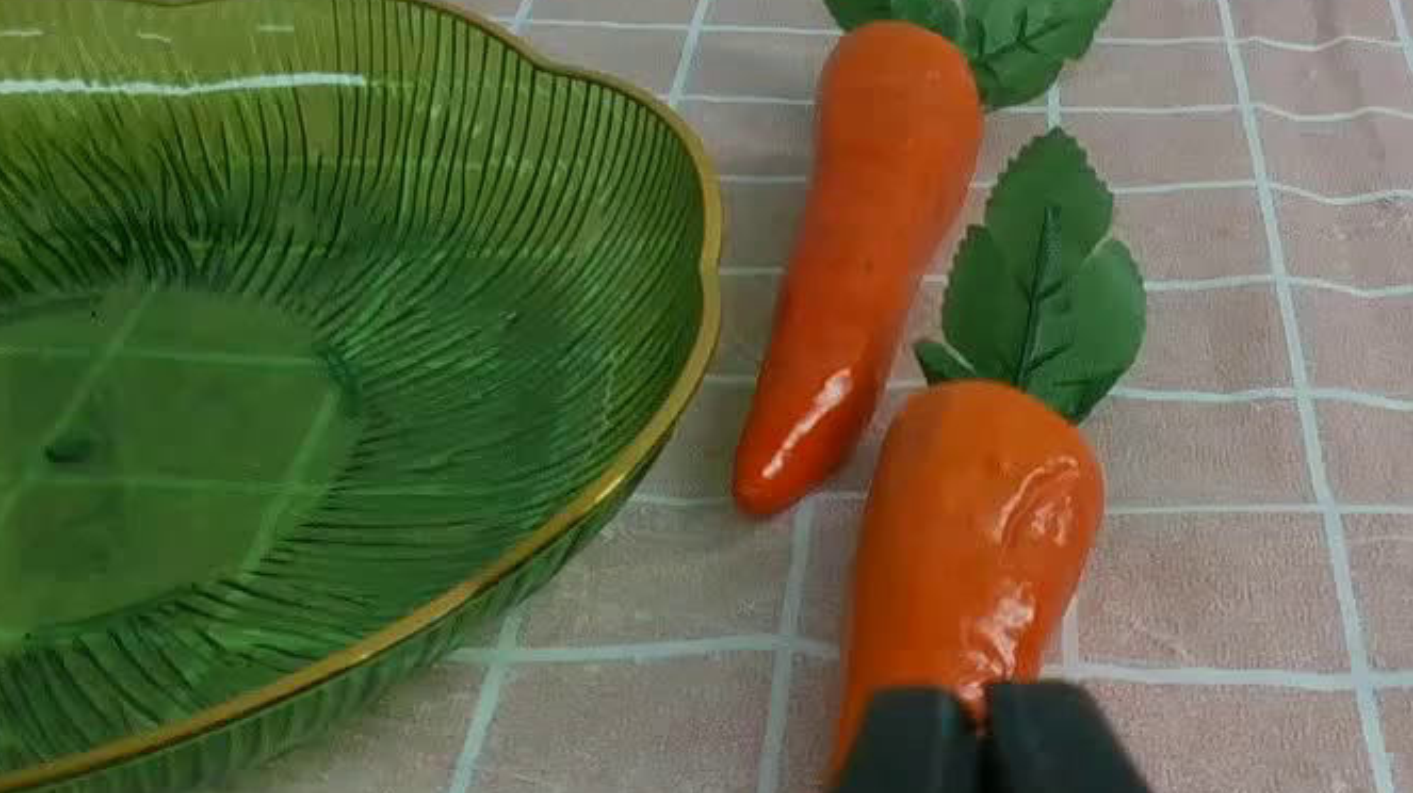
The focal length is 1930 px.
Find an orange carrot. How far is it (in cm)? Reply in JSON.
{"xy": [983, 508], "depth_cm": 30.6}
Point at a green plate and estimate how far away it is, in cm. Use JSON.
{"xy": [111, 331], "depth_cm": 39.9}
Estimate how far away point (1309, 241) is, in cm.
43.9
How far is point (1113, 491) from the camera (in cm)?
36.5
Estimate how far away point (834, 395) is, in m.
0.363
